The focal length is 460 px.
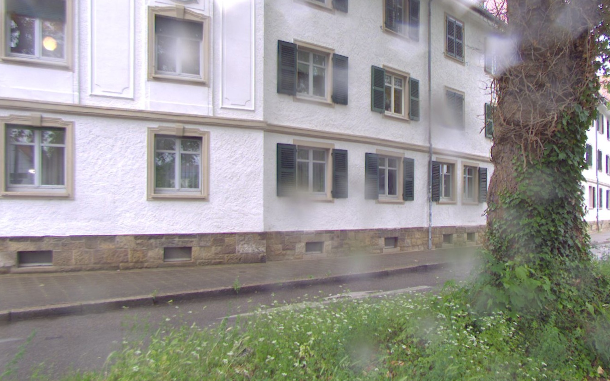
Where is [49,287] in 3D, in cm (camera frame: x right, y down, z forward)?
(-488, 180, 922)

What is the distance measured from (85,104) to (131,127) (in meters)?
1.09

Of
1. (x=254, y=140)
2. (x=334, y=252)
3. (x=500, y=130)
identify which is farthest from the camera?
(x=334, y=252)

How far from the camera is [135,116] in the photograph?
39.2 ft

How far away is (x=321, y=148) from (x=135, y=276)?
676 cm

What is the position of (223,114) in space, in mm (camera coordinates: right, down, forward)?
(-2190, -1968, 12737)

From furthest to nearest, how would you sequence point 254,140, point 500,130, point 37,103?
point 254,140, point 37,103, point 500,130

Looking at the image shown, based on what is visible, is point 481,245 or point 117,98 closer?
point 481,245

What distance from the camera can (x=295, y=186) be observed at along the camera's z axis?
13709mm

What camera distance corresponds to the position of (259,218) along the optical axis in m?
12.9

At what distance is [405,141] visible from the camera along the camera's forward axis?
16465 millimetres

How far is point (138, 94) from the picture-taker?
1207 centimetres

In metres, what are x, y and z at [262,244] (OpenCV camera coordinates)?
(-1.16, 1.46, 12.85)

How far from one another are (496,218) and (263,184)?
8834mm

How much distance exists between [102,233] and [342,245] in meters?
6.81

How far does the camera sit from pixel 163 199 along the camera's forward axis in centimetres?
1217

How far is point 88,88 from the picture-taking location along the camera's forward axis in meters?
11.7

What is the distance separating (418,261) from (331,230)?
9.55ft

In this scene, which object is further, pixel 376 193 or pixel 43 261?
pixel 376 193

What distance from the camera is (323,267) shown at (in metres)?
11.8

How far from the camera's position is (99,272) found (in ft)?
36.7

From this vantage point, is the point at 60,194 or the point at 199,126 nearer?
the point at 60,194

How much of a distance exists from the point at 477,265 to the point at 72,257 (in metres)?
10.1
